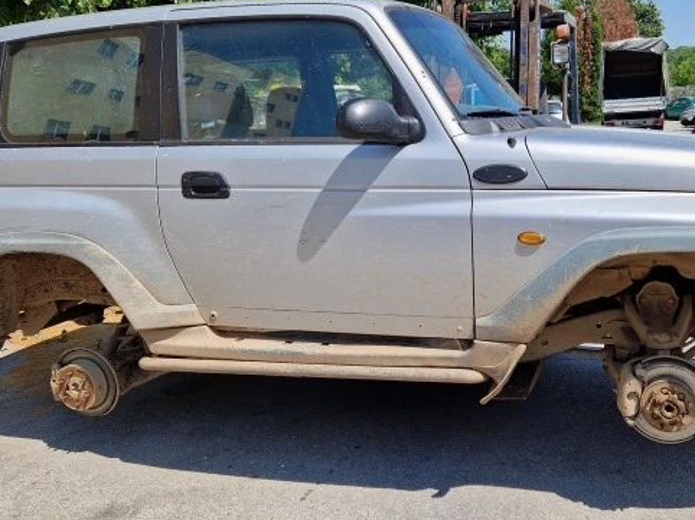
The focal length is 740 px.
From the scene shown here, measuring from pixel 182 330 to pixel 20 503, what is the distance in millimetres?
1027

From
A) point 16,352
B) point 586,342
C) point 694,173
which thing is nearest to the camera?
point 694,173

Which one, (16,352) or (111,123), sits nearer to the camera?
(111,123)

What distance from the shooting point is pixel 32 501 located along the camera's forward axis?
3601mm

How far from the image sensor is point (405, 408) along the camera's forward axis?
4.17 metres

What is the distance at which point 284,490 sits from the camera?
3471 millimetres

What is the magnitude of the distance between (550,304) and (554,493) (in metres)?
0.89

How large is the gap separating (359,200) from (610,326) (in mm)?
1253

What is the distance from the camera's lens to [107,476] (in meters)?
3.79

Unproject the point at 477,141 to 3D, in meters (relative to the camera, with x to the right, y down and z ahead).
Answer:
(0.55, -0.50, 3.05)

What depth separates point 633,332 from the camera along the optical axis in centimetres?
320

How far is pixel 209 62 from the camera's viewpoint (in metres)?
3.55

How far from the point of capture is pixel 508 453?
3610 mm

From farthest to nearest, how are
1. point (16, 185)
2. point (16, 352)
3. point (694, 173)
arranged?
1. point (16, 352)
2. point (16, 185)
3. point (694, 173)

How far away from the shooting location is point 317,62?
134 inches

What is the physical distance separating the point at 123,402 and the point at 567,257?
302 cm

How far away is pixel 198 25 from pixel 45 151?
989mm

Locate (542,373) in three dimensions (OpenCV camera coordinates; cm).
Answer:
(121, 71, 449)

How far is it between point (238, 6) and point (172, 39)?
36cm

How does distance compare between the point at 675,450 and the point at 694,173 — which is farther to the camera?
the point at 675,450

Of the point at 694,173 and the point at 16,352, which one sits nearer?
the point at 694,173

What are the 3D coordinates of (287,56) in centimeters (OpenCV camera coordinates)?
(-27, -94, 343)

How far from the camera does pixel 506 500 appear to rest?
322 cm
